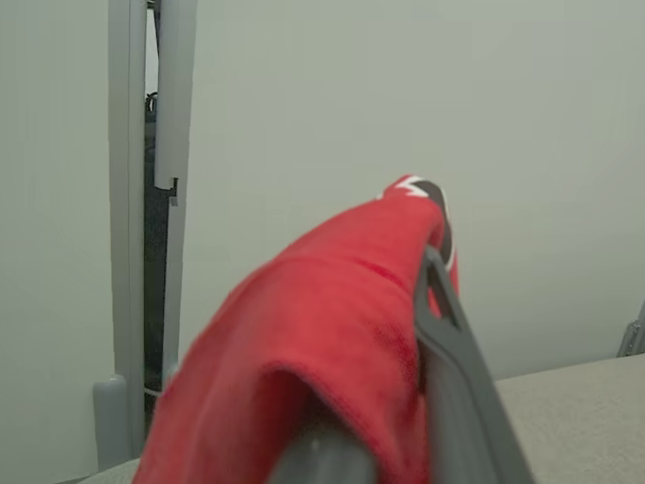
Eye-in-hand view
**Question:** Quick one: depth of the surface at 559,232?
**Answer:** From where the picture was taken, the surface at 559,232 is about 0.796 meters away.

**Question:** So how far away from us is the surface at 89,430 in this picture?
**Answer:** Looking through the camera, the surface at 89,430 is about 0.654 meters away.

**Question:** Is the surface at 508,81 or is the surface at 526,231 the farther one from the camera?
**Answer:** Of the surface at 508,81 and the surface at 526,231, the camera is farther from the surface at 526,231.

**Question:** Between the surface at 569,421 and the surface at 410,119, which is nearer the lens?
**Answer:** In this photo, of the surface at 410,119 and the surface at 569,421, the one closer to the camera is the surface at 569,421.

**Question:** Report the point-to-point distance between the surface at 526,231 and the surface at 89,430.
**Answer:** In the real scene, the surface at 526,231 and the surface at 89,430 are separated by 0.719 meters, point to point.

